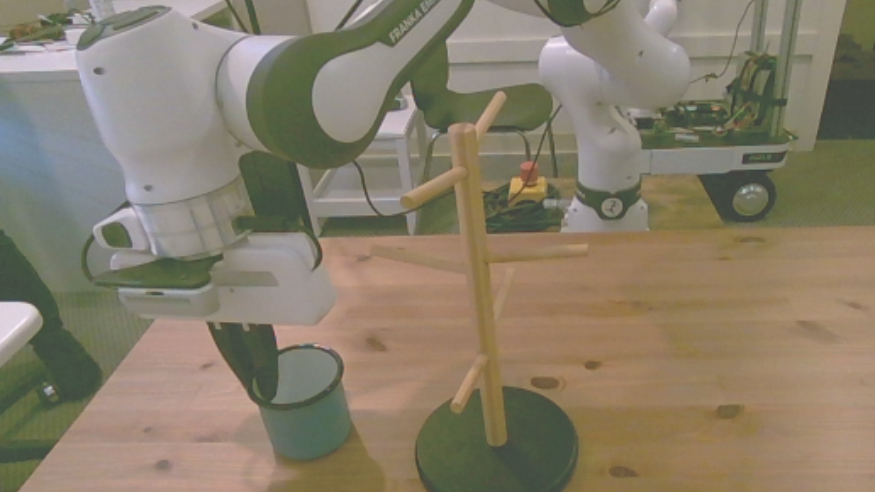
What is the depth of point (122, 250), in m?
0.557
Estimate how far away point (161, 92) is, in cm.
46.7
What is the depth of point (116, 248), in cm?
56.0
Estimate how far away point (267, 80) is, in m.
0.466
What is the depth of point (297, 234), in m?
0.529
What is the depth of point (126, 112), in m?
0.464
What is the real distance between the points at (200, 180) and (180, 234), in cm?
4.6
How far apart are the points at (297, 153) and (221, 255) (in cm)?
12.1
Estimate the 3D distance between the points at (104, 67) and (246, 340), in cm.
25.0
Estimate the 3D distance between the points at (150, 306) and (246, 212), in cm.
14.5
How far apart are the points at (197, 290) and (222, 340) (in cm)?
5.7
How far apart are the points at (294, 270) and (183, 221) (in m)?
0.089
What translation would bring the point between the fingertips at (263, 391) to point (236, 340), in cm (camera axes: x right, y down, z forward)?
-1.3, -5.3, -3.2
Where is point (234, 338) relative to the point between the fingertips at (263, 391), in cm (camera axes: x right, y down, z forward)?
-1.4, -5.4, -3.4
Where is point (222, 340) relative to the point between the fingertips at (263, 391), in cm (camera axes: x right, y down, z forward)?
-2.3, -5.3, -3.8
